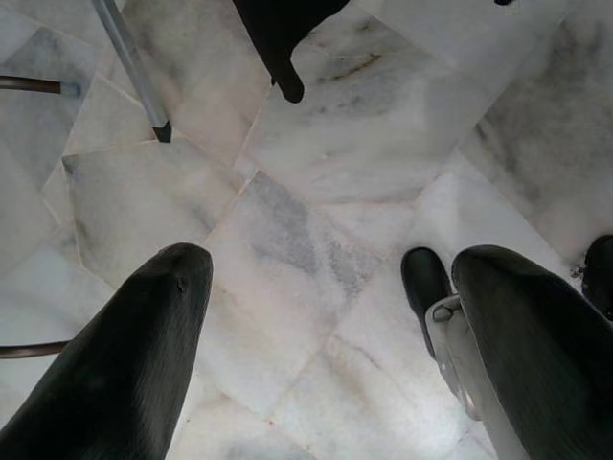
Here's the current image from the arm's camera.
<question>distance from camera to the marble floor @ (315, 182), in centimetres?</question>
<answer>64.9</answer>
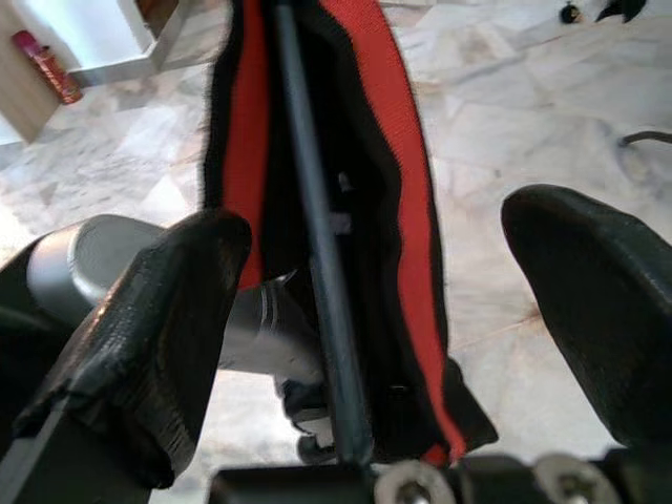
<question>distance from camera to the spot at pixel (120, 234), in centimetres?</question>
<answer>28.4</answer>
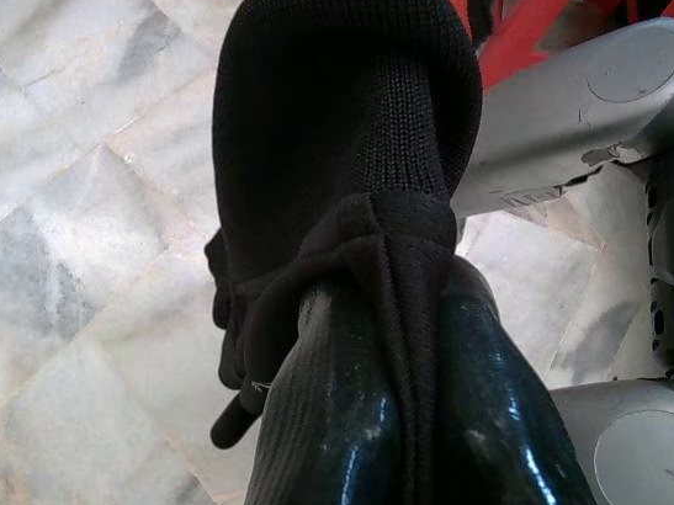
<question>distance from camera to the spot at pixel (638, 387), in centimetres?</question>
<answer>24.0</answer>
